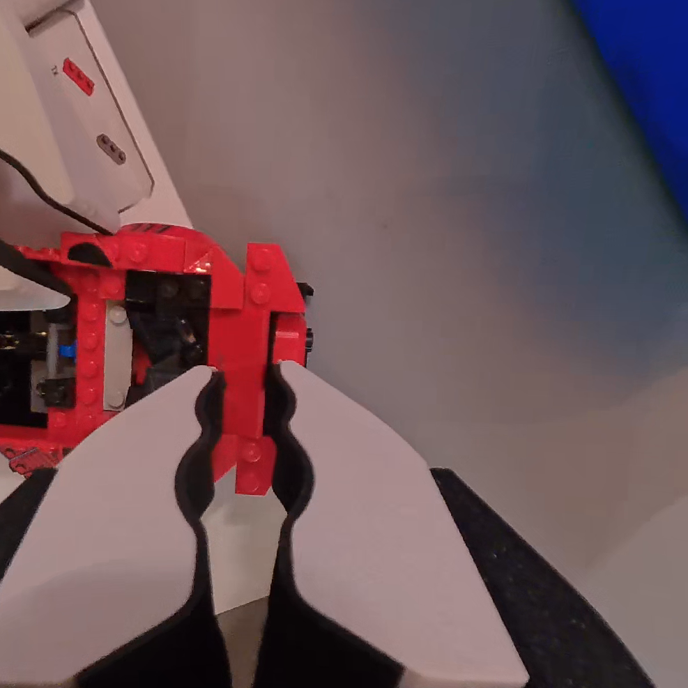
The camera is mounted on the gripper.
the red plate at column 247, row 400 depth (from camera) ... 0.142 meters
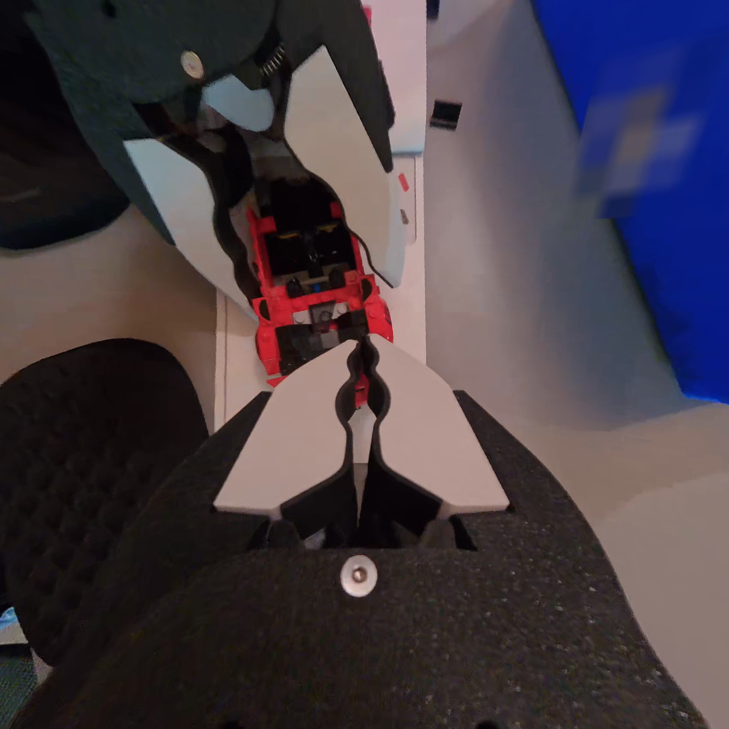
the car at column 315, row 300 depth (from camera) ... 0.166 meters
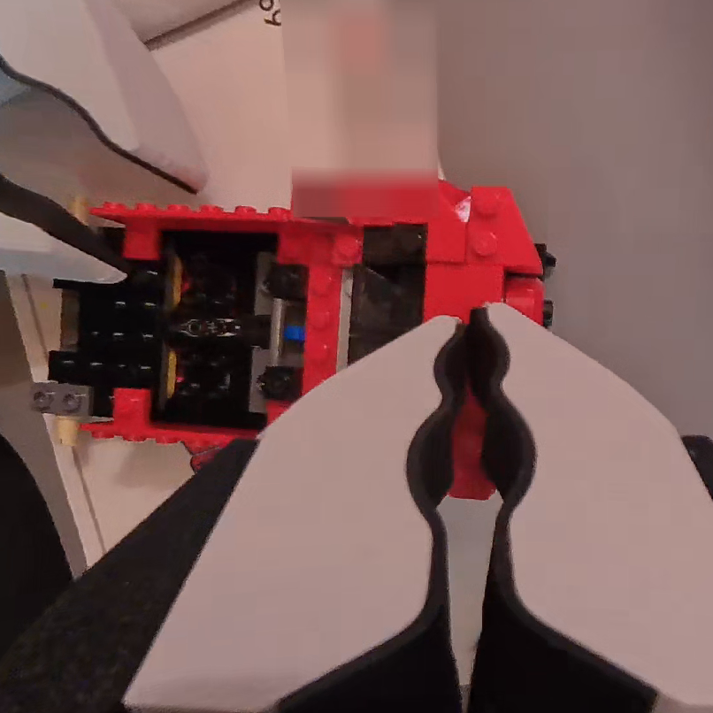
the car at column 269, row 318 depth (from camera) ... 0.181 meters
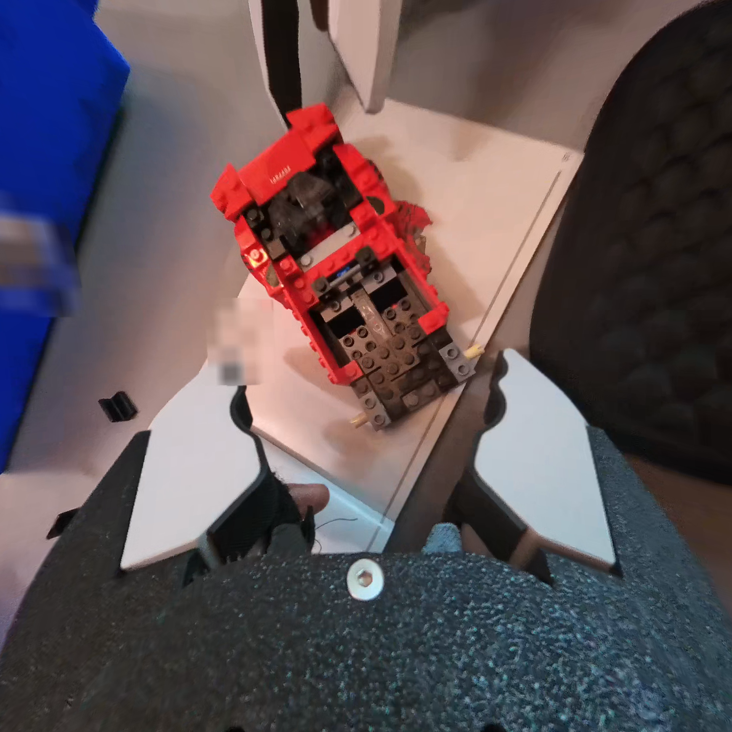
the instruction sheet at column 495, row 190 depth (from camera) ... 0.145 meters
